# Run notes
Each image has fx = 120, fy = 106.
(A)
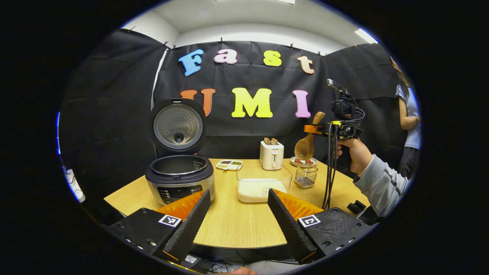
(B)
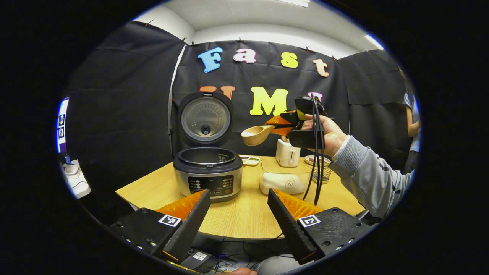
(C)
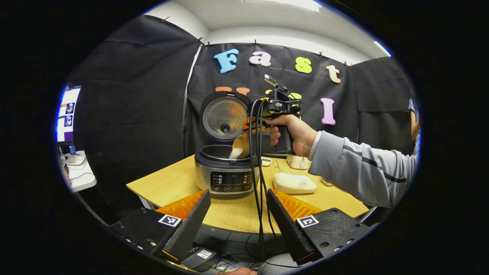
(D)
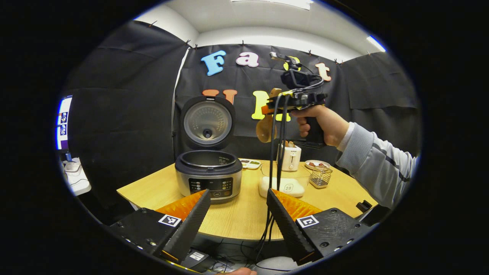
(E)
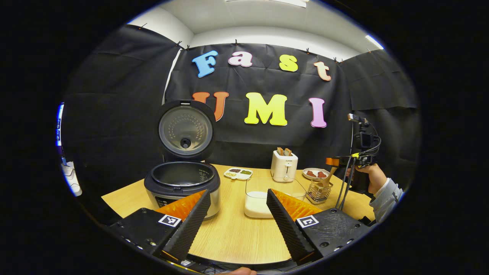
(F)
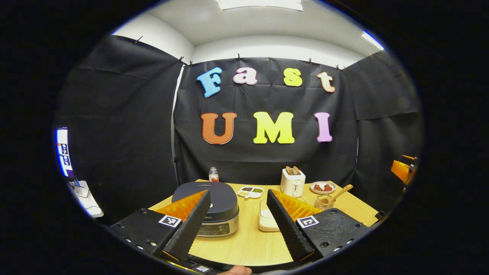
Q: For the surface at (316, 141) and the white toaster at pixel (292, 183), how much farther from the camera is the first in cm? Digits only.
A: 28.9
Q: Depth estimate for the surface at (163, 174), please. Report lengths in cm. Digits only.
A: 86.1
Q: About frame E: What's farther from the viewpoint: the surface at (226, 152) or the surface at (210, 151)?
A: surface at (226, 152)
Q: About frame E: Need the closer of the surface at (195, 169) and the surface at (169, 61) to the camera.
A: surface at (195, 169)
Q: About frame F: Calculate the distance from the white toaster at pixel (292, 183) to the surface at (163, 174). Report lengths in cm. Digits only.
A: 101.3
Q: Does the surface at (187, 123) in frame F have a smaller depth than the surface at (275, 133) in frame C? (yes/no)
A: no
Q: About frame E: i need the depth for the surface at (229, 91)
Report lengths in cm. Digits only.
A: 92.3
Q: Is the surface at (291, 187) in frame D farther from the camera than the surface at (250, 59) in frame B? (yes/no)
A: no
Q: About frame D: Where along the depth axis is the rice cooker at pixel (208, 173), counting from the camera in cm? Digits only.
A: 29.9
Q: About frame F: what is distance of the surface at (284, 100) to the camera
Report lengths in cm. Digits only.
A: 92.7
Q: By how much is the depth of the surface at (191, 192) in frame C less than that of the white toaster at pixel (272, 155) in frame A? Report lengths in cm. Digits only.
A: 30.1
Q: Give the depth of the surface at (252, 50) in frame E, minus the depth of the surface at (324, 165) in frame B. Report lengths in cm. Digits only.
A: 25.3
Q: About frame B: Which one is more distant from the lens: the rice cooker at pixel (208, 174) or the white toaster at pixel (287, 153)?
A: white toaster
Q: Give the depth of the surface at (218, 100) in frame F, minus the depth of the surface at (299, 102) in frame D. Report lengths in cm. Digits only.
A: 80.7
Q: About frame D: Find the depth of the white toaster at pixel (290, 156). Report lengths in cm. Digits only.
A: 66.1
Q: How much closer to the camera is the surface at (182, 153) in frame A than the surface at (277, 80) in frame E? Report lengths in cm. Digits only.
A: 44.4
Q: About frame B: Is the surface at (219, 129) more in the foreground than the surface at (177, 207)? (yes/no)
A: no
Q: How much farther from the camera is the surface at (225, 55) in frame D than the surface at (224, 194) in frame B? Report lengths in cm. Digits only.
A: 63.8
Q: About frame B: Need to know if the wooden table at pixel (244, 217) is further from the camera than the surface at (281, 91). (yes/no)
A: no
